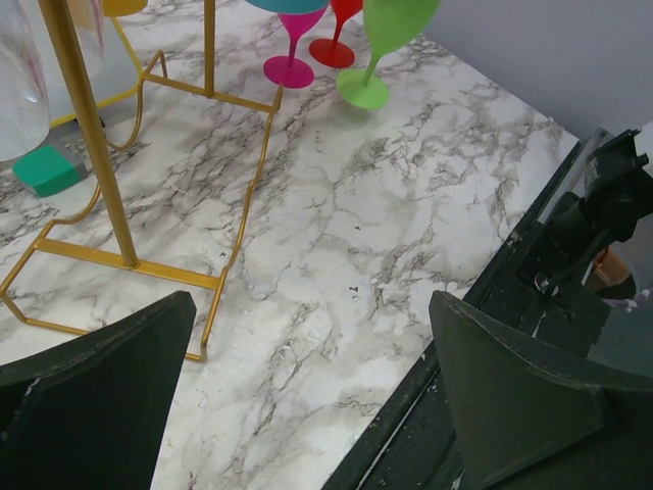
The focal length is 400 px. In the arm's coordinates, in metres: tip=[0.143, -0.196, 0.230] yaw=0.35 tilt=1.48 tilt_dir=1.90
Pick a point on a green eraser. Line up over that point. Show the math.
Green eraser: pixel (44, 168)
Going straight down, the gripper lands at: (264, 422)
Gap right in the picture ~ -0.234 m
Gap up in the picture ~ 0.214 m
Picture right, in the arm's axes = (cos(yaw), sin(yaw)) = (cos(0.35), sin(0.35)) = (0.939, 0.343)
Picture up, in the arm's axes = (-sin(yaw), cos(yaw)) = (-0.343, 0.939)
Move = gap right * picture right + gap up * picture up = -0.234 * (0.939, 0.343) + 0.214 * (-0.343, 0.939) = (-0.293, 0.121) m
New position = tip + move = (0.143, -0.196) + (-0.293, 0.121) = (-0.150, -0.075) m
Distance to move = sqrt((-0.293)**2 + 0.121**2) = 0.317 m
Already lined up (within 0.02 m)? 0.317 >= 0.02, so no
